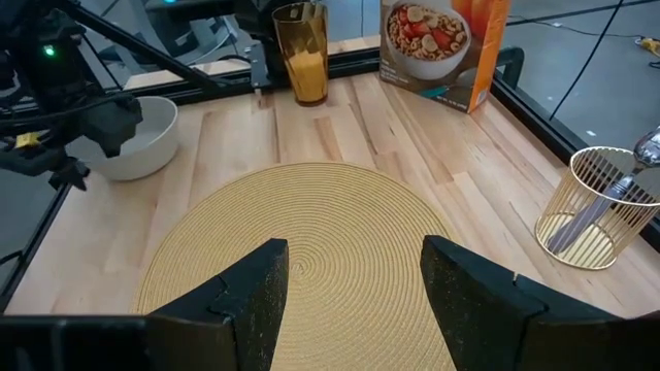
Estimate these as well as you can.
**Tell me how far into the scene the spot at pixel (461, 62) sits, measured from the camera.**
~20.3 inches

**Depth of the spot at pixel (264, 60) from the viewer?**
~28.7 inches

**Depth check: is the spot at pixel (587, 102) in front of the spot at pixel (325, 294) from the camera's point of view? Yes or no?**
No

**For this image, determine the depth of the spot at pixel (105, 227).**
~18.0 inches

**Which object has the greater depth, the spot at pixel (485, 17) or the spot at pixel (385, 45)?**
The spot at pixel (385, 45)

